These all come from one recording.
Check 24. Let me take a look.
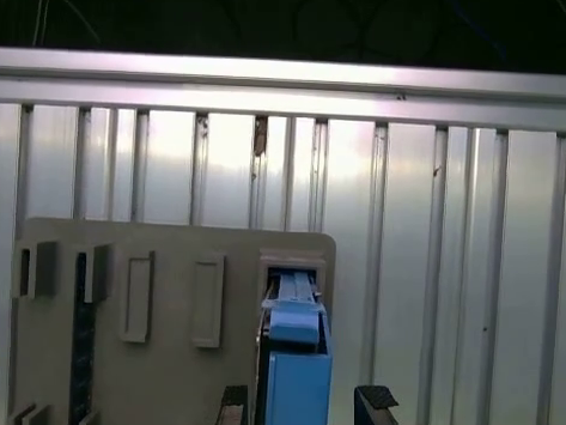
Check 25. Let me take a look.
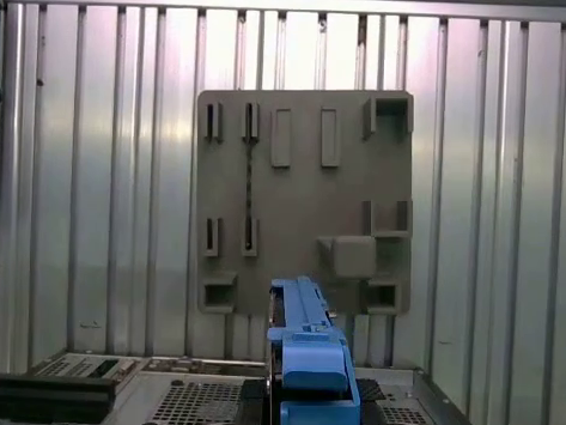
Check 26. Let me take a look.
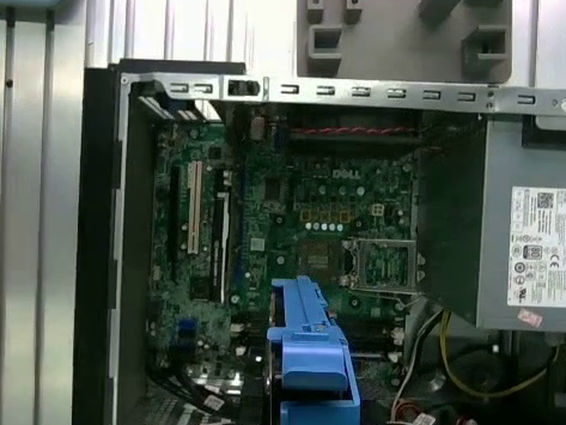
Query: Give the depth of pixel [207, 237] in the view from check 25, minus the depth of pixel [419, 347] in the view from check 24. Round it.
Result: 13 centimeters
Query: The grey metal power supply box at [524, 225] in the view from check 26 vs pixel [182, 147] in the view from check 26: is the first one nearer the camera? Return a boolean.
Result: True
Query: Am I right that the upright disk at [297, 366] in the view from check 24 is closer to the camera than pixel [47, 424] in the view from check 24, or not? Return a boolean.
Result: True
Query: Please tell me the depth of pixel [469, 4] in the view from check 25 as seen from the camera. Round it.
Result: 47 centimeters
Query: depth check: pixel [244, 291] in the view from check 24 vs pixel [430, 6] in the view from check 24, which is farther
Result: Pixel [430, 6] in the view from check 24
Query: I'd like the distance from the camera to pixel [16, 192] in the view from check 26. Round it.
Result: 47 centimeters
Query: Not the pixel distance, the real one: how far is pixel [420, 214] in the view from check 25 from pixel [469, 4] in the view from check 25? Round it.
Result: 21 centimeters
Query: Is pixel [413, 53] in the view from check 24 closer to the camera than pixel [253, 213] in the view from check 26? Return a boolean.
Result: False
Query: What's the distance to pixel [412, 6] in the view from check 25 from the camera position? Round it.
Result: 47 centimeters
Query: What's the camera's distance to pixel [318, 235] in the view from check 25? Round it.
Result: 46 centimeters
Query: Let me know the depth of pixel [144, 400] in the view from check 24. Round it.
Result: 31 centimeters
